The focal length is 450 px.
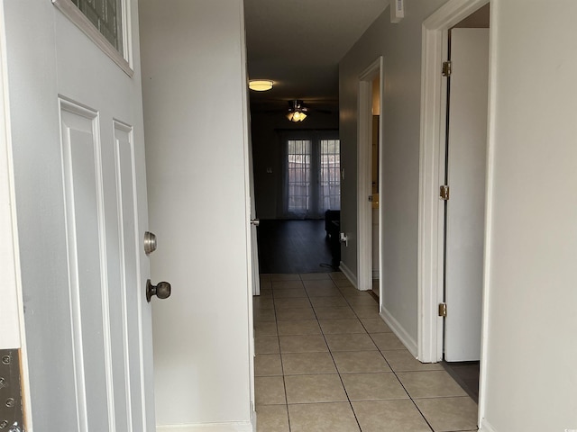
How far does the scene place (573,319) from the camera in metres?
1.42

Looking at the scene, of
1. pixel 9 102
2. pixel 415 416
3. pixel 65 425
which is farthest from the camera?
pixel 415 416

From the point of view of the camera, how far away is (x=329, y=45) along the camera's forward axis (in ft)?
14.8

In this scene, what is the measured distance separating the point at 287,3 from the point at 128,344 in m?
2.98

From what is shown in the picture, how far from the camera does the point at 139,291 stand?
1067mm

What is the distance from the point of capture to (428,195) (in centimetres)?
273

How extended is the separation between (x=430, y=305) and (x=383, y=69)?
6.10 feet

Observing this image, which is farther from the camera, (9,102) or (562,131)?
(562,131)

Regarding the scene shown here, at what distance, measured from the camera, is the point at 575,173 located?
1.41 meters

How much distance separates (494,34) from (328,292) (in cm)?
306

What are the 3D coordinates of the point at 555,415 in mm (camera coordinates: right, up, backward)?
(900, -672, -1522)

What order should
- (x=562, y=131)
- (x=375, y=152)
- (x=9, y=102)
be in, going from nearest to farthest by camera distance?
(x=9, y=102)
(x=562, y=131)
(x=375, y=152)

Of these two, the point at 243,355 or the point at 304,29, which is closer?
the point at 243,355

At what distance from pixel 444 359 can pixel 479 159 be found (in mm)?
1263

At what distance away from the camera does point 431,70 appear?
2.65m

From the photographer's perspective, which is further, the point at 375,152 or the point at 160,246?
the point at 375,152

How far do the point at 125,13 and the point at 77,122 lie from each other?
1.56 feet

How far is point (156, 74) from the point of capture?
1852mm

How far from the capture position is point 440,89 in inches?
105

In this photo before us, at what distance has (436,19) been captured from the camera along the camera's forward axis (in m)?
2.47

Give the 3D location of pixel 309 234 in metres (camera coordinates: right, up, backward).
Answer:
(0.41, -0.35, -8.68)

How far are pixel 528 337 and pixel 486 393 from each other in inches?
18.5

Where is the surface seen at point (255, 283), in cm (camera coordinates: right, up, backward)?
(-32, -65, -440)
